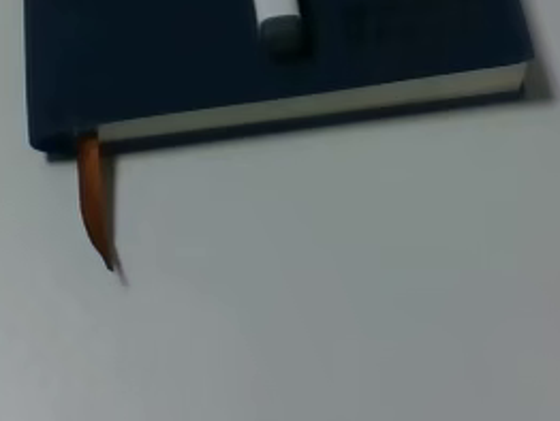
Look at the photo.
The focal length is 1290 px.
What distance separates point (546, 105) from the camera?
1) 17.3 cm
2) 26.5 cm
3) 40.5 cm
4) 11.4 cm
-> 3)
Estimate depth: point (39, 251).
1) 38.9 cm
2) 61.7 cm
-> 1)
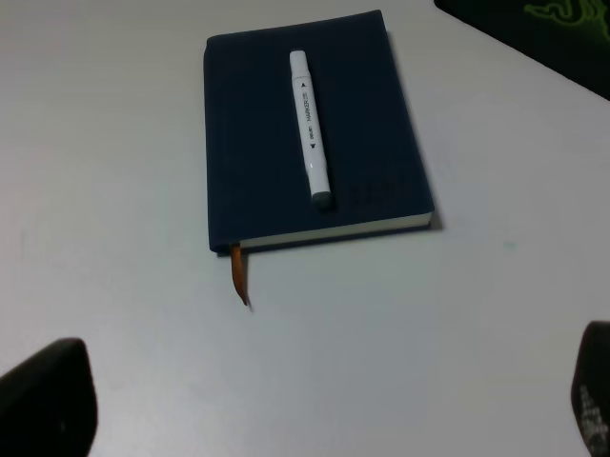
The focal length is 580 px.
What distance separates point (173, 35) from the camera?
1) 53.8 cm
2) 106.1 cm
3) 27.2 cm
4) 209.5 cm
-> 1)
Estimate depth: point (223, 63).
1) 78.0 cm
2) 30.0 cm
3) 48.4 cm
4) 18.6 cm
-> 3)
